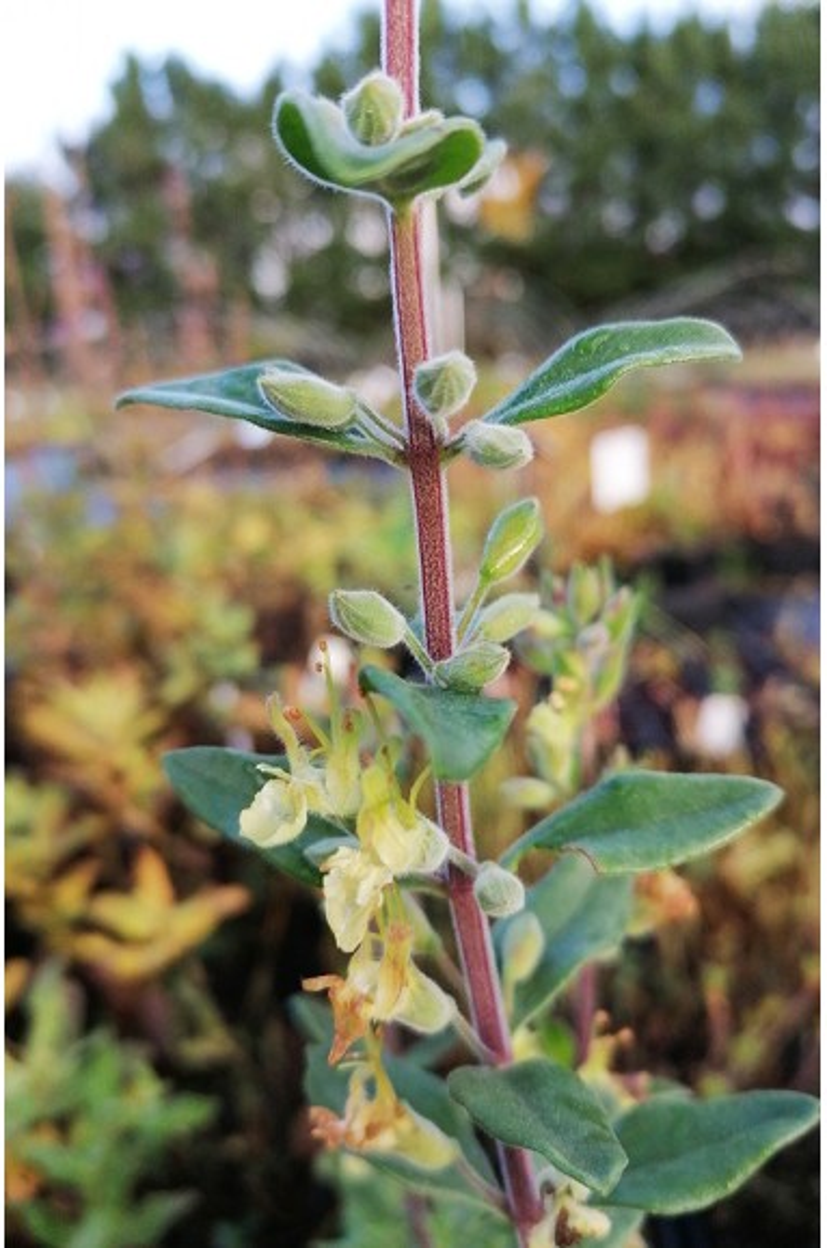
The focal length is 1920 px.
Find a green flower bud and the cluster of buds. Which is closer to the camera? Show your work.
Green flower bud: at (307, 398), depth ≈ 16.6 cm
Cluster of buds: at (575, 679), depth ≈ 23.2 cm
Compare the depths: 16.6 < 23.2
Closer to the camera: green flower bud
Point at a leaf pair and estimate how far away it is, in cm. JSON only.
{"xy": [523, 404], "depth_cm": 17.2}
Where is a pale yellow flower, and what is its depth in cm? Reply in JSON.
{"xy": [383, 992], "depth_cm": 17.8}
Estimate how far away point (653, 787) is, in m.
0.188
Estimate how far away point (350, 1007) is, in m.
0.178
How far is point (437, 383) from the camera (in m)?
0.161
